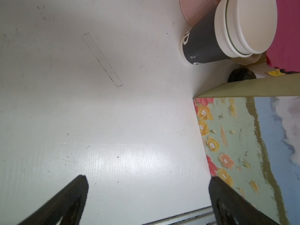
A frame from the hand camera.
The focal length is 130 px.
(1) Is the separation between the point at x=97, y=53 and the camera under 10 cm? Reply YES or NO.
Solution: NO.
(2) Is it the point at x=1, y=70 or the point at x=250, y=157 that's farther from the camera?
Solution: The point at x=250, y=157.
(3) what depth is the counter seen at x=57, y=109 at
Solution: Approximately 18.8 cm.
(4) please estimate depth for the point at x=166, y=144
Solution: Approximately 27.0 cm.
(5) Give an estimate of the distance between the point at x=258, y=27 and the counter seen at x=57, y=109.
Solution: Approximately 30.0 cm.
(6) What is the depth value of the point at x=258, y=27?
Solution: Approximately 16.6 cm.
(7) Tell me the distance from the viewpoint to the point at x=20, y=109.
Solution: Approximately 17.1 cm.
